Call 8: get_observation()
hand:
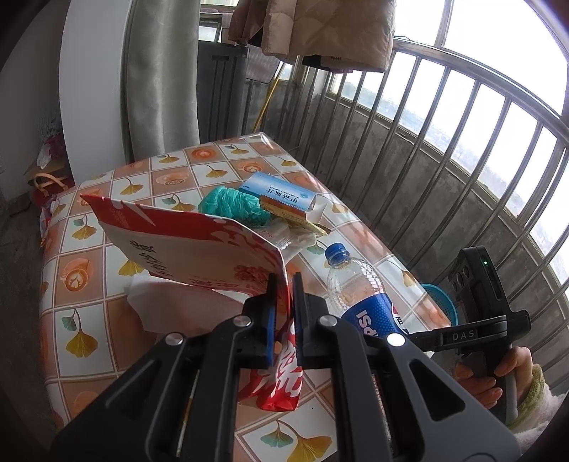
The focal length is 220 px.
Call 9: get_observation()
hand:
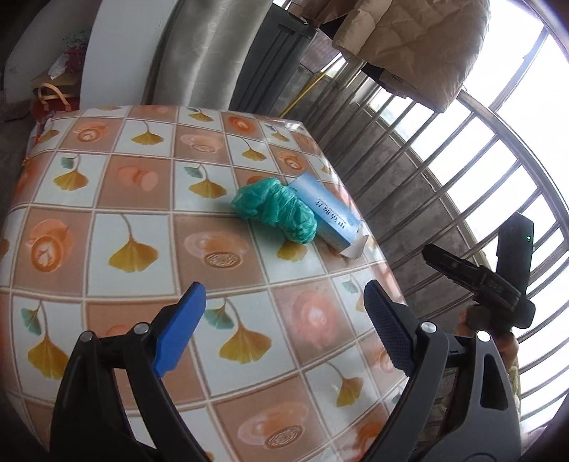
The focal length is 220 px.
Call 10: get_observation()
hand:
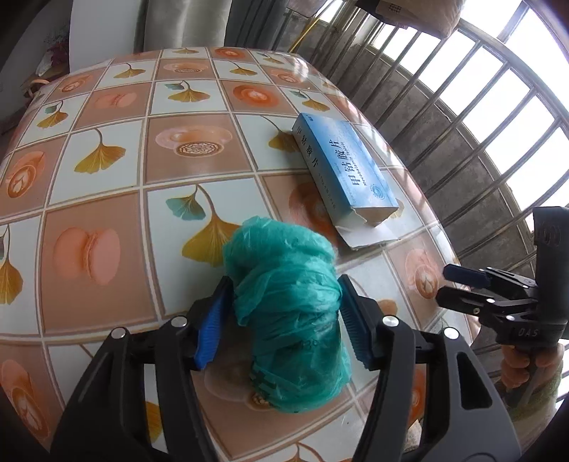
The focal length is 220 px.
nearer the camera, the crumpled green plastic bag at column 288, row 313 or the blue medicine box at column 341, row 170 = the crumpled green plastic bag
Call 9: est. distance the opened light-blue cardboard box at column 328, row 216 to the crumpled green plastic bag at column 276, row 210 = 10.5 cm
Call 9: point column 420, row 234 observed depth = 90.7 cm
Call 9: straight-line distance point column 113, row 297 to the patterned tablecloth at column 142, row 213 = 9.9 cm
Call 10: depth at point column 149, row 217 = 12.7 cm
